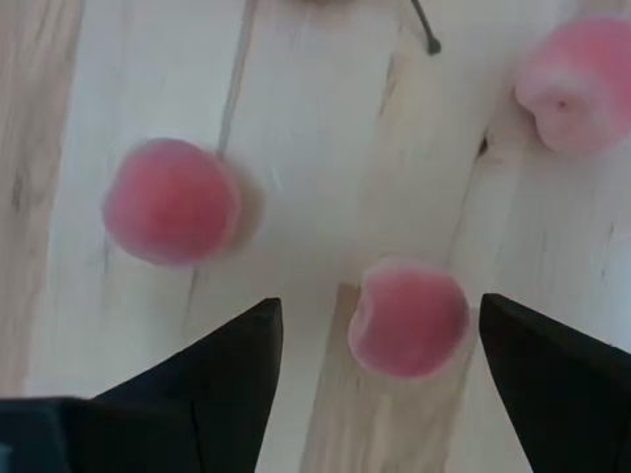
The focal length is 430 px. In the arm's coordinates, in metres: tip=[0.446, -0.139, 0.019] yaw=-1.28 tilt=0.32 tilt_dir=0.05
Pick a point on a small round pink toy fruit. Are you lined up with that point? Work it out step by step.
Small round pink toy fruit: at (406, 317)
Where the gripper would land: (379, 315)
Error right in the image ≈ 0.007 m
Error up in the image ≈ -0.001 m
Image right, in the arm's axes = (cos(yaw), sin(yaw)) = (cos(-1.28), sin(-1.28)) = (0.287, -0.958)
Image up, in the arm's axes = (-sin(yaw), cos(yaw)) = (0.958, 0.287)
Move = error right × image right + error up × image up = 0.007 × (0.287, -0.958) + (-0.001) × (0.958, 0.287) = (0.001, -0.007) m
Target = tip + move = (0.446, -0.139) + (0.001, -0.007) = (0.447, -0.146) m
Distance to move = √(0.001² + (-0.007)²) = 0.007 m
Lined up (within 0.02 m)? 0.007 < 0.02, so yes
